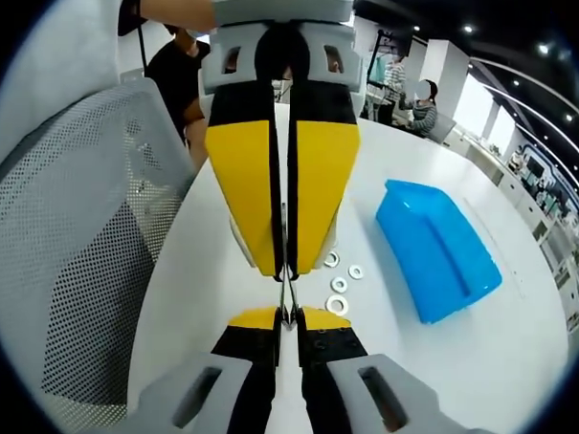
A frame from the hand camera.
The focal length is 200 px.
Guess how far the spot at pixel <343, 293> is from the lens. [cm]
about 16.3 centimetres
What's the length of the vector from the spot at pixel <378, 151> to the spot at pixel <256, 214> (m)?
about 0.454 metres
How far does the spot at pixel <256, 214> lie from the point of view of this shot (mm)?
about 58 millimetres
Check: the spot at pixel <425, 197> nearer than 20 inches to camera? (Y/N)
Y
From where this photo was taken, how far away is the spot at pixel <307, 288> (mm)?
about 164 millimetres
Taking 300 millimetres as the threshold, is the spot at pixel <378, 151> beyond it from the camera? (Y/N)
Y
